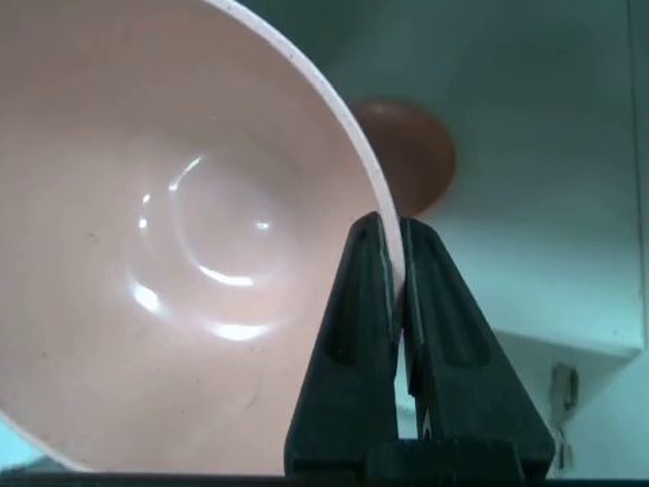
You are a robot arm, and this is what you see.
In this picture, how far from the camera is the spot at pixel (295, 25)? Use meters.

0.588 m.

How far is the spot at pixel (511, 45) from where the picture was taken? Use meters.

0.466 m.

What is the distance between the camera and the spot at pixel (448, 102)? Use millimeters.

432 mm.

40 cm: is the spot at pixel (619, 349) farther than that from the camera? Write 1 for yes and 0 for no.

0

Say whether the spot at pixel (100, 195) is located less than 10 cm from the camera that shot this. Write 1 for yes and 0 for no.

0

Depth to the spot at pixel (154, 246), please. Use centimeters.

19.4 cm.

